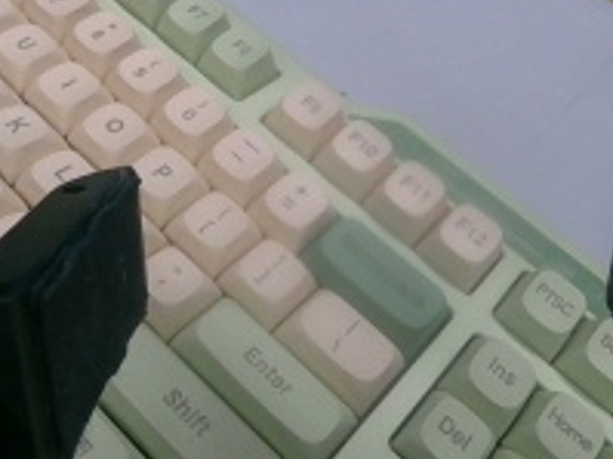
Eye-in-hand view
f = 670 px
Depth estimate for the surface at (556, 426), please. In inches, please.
Depth: 5.9 in.
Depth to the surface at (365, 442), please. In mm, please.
Roughly 148 mm from the viewpoint.
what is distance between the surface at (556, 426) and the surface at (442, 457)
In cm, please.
~2.8 cm
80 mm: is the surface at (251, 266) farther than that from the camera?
yes
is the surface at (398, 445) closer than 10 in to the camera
yes
